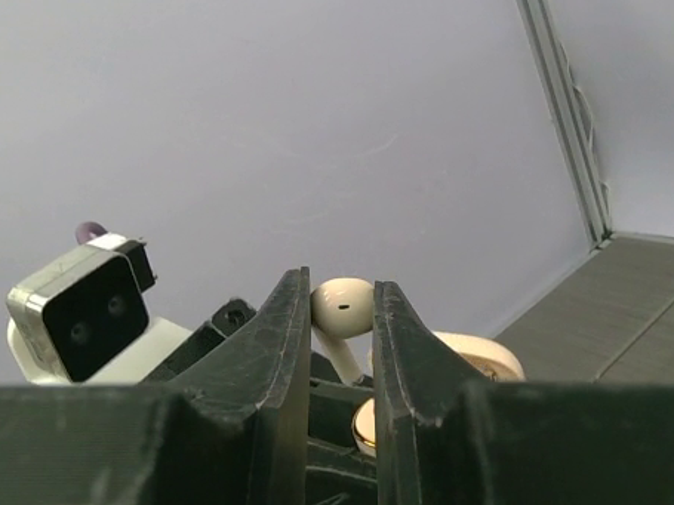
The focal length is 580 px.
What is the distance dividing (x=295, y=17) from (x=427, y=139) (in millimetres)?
237

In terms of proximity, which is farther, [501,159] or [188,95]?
[501,159]

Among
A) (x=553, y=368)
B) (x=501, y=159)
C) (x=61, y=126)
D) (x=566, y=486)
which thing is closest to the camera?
(x=566, y=486)

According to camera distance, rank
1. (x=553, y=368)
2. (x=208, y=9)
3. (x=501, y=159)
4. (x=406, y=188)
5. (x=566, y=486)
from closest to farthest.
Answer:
(x=566, y=486) → (x=208, y=9) → (x=553, y=368) → (x=406, y=188) → (x=501, y=159)

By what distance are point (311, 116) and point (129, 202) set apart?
0.764ft

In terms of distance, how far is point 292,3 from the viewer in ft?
2.172

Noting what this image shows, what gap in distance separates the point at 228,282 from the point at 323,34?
1.034ft

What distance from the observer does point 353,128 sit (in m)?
0.723

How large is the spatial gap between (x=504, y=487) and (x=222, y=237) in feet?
2.155

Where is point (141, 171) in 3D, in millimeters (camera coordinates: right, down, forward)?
(-208, -87, 620)

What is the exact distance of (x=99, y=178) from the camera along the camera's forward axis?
1.975ft

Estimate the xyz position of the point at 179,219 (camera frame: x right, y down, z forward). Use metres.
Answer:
(-0.174, -0.037, 0.647)

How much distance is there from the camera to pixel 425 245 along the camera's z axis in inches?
31.62

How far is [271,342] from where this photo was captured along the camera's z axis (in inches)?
3.88

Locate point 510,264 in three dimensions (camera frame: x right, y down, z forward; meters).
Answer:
(0.265, 0.017, 0.880)

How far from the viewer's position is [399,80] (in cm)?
74.1

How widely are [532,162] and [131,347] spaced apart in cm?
75.1

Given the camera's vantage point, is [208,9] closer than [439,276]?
Yes

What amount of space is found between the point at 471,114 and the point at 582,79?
19.2 centimetres

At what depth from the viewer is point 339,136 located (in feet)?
2.355

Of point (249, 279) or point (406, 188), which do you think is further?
point (406, 188)

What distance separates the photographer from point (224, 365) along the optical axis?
8.9 cm

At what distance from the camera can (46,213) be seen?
1.923ft
